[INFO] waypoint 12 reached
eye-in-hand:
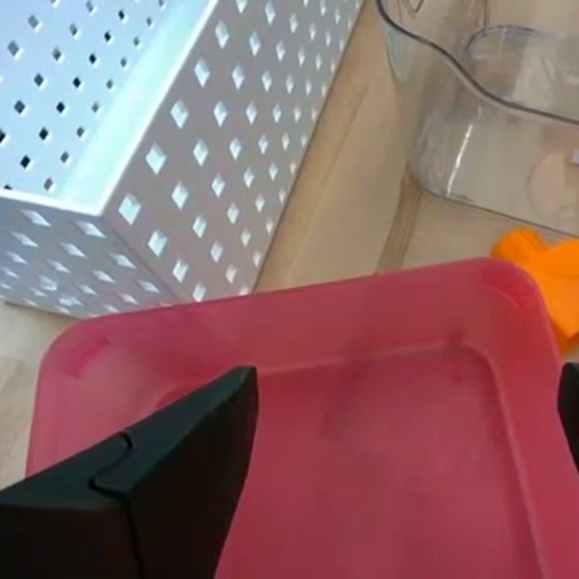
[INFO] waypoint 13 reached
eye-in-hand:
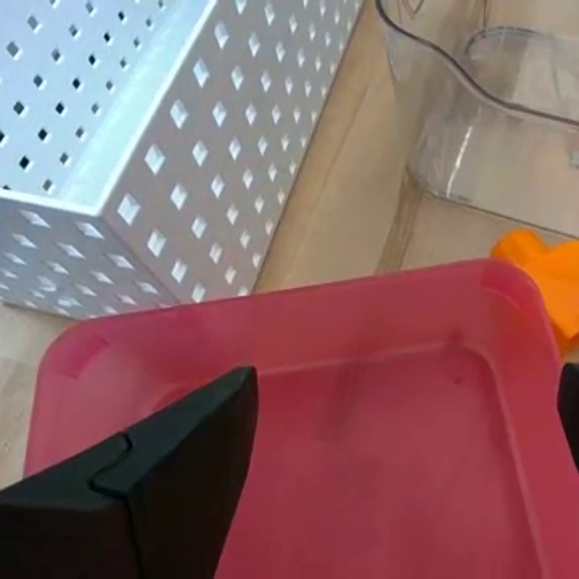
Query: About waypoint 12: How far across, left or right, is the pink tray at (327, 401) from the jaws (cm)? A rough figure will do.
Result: Left: 3 cm.
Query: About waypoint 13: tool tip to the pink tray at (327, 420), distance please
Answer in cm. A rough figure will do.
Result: 14 cm.
